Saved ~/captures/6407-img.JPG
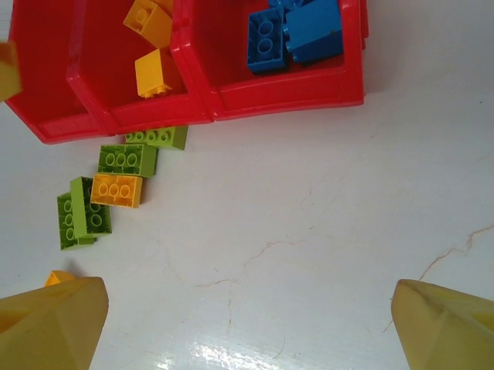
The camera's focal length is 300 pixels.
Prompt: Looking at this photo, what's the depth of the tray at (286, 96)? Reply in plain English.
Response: Looking through the camera, the tray at (286, 96) is about 22.3 cm away.

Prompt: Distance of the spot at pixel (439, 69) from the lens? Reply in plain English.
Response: The camera sees the spot at pixel (439, 69) at a depth of 21.3 cm.

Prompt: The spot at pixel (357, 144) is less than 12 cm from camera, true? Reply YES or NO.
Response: NO.

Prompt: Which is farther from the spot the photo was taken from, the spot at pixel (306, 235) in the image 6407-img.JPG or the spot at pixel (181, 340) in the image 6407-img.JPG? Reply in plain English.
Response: Between the spot at pixel (306, 235) in the image 6407-img.JPG and the spot at pixel (181, 340) in the image 6407-img.JPG, the one lying at greater depth is the spot at pixel (181, 340) in the image 6407-img.JPG.

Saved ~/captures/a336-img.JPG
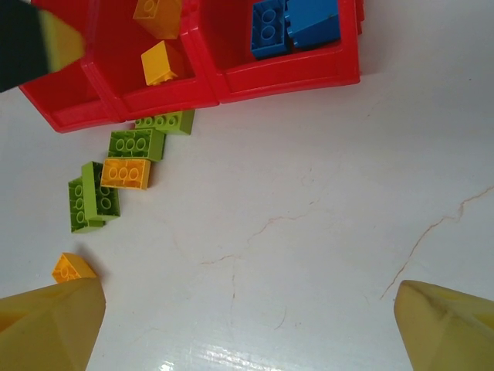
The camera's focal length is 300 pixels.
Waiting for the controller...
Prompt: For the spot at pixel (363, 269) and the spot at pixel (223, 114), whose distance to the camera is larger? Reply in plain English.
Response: Looking at the spot at pixel (363, 269) and the spot at pixel (223, 114), the one further back is the spot at pixel (223, 114).

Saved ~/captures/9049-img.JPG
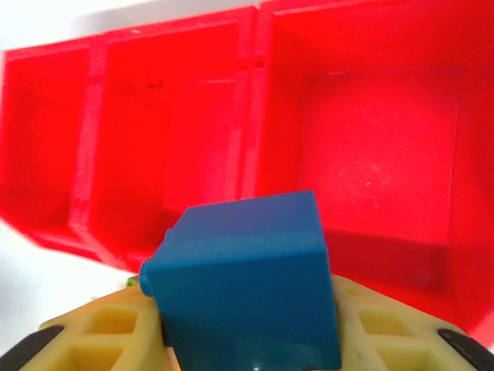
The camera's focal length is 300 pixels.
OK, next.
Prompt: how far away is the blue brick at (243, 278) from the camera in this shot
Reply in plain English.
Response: The range from the camera to the blue brick at (243, 278) is 6.3 cm.

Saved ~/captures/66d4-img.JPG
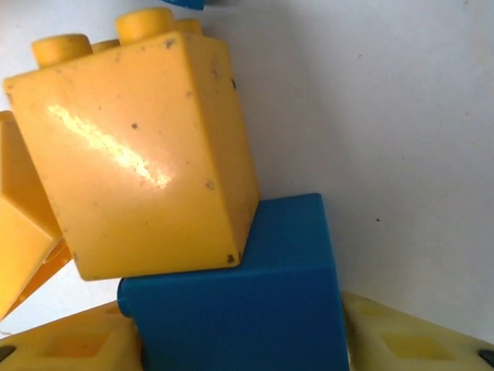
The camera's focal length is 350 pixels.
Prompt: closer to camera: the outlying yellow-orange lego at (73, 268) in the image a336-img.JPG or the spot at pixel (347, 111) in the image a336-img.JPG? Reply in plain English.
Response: Of the outlying yellow-orange lego at (73, 268) in the image a336-img.JPG and the spot at pixel (347, 111) in the image a336-img.JPG, the camera is closer to the spot at pixel (347, 111) in the image a336-img.JPG.

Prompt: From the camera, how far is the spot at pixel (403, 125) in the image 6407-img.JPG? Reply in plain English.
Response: Measured from the camera, the spot at pixel (403, 125) in the image 6407-img.JPG is 21.9 cm away.

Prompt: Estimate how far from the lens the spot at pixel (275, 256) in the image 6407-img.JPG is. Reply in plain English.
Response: Along the camera's viewing axis, the spot at pixel (275, 256) in the image 6407-img.JPG is 24.9 cm out.

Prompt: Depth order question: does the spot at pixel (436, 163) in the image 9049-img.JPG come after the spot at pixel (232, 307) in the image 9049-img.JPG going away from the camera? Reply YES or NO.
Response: YES.

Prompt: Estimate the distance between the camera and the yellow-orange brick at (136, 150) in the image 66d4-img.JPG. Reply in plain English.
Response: The depth of the yellow-orange brick at (136, 150) in the image 66d4-img.JPG is 5.5 cm.

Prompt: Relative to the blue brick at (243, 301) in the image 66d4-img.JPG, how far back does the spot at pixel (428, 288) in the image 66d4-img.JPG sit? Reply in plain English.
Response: The front-to-back separation from the blue brick at (243, 301) in the image 66d4-img.JPG back to the spot at pixel (428, 288) in the image 66d4-img.JPG is 2.8 cm.

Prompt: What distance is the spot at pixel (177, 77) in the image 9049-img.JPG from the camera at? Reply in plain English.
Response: The spot at pixel (177, 77) in the image 9049-img.JPG sits 25.4 cm from the camera.

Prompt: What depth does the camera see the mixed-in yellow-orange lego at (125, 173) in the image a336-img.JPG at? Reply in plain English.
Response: Seen from the camera, the mixed-in yellow-orange lego at (125, 173) in the image a336-img.JPG lies at a depth of 32.9 cm.

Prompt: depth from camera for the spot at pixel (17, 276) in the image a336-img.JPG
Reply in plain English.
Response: The camera sees the spot at pixel (17, 276) in the image a336-img.JPG at a depth of 42.5 cm.

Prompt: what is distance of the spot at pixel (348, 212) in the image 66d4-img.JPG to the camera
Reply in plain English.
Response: Measured from the camera, the spot at pixel (348, 212) in the image 66d4-img.JPG is 8.7 cm away.

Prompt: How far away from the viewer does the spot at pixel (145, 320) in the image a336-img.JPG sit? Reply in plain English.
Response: The distance from the camera to the spot at pixel (145, 320) in the image a336-img.JPG is 31.2 cm.

